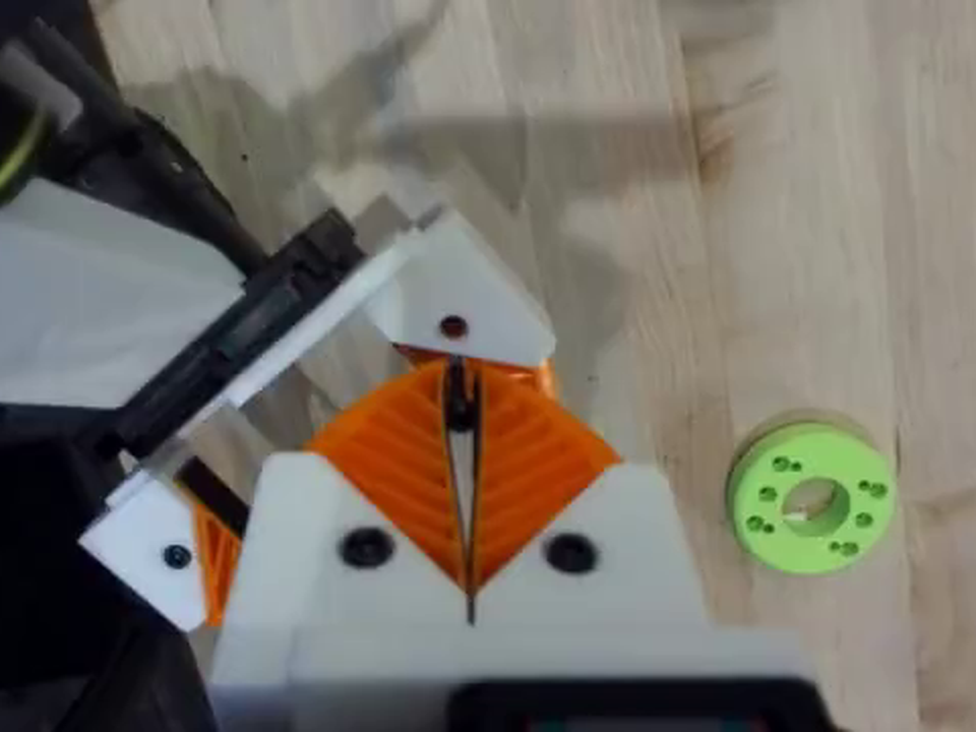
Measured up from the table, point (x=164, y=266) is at twenty-two centimetres.
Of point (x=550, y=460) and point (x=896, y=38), point (x=896, y=38) is lower.
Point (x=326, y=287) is nineteen centimetres above the table.
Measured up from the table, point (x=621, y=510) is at thirty-one centimetres.
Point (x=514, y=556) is thirty-two centimetres above the table.
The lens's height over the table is forty-one centimetres.
